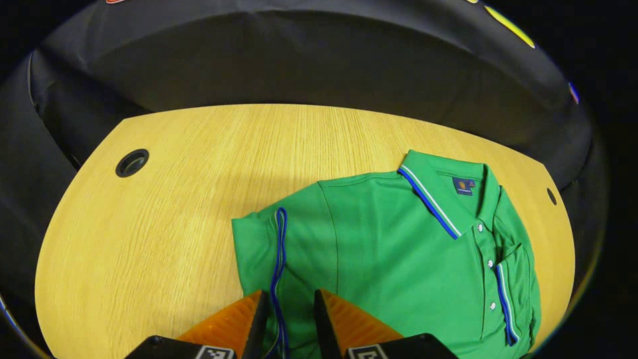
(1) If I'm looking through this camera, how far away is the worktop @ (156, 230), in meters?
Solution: 0.14 meters
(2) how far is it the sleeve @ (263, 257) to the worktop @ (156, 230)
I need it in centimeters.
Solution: 10 centimeters
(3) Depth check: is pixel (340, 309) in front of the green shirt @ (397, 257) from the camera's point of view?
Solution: Yes
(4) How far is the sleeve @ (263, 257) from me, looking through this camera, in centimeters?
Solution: 14 centimeters
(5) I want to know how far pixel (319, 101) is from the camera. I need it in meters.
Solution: 0.29 meters
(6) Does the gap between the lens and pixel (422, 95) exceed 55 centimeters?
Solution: No
